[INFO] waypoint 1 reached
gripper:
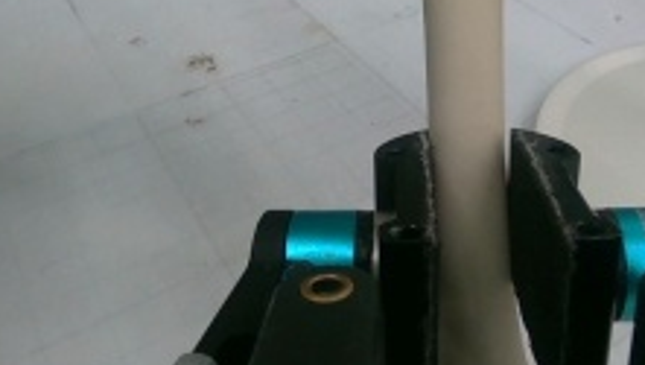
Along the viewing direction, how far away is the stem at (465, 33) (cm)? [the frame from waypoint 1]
8.8 centimeters.
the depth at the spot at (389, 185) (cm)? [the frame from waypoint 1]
9.2 centimeters.
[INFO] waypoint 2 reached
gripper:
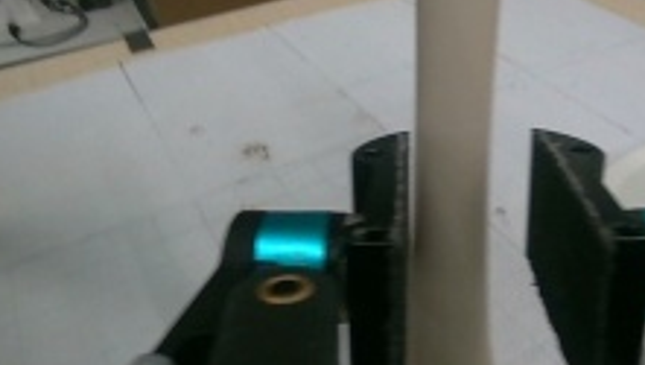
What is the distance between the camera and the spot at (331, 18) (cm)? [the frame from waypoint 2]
56.0 centimeters.
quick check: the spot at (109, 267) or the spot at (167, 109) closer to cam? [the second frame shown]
The spot at (109, 267).
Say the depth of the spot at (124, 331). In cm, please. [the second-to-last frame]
25.2 centimeters.
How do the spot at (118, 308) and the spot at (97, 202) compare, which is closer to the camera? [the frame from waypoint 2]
The spot at (118, 308).
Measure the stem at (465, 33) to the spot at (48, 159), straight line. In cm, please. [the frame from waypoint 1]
28.8 centimeters.
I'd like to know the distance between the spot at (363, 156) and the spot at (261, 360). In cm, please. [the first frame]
25.5 centimeters.
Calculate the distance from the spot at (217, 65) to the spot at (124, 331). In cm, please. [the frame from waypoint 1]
18.0 centimeters.
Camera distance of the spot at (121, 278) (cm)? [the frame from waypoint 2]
32.7 centimeters.
